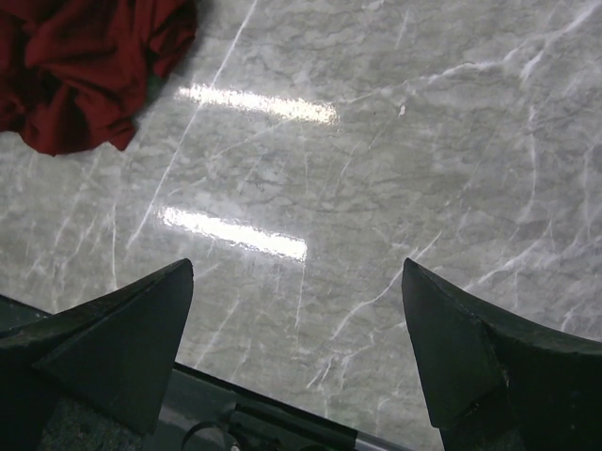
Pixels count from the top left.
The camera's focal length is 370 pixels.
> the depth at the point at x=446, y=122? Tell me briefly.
Estimated at 280 mm.
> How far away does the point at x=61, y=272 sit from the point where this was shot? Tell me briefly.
That's 408 mm.
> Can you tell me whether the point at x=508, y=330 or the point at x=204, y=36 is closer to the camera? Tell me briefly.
The point at x=508, y=330, by the look of it.
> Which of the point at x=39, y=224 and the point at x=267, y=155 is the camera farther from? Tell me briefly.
The farther one is the point at x=39, y=224.
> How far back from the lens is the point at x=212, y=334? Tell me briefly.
The camera is 362 mm from the point at x=212, y=334.
